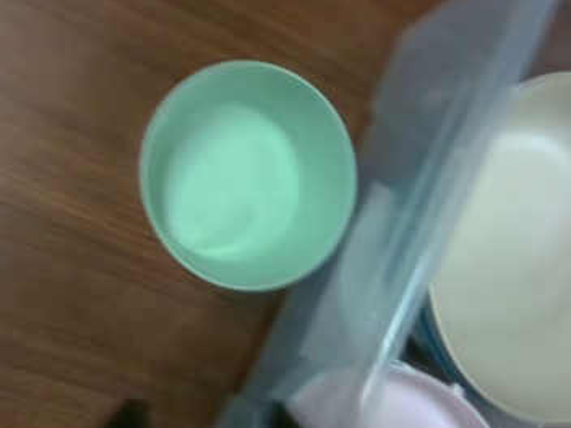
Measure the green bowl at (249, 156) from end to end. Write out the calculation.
Real span ≈ 12.3 cm
Opposite edges: (248, 62), (248, 289)
Span in pixels = 289 − 62 = 227 px
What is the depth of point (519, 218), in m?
0.346
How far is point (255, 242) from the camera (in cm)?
32.5
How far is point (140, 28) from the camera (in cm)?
30.4
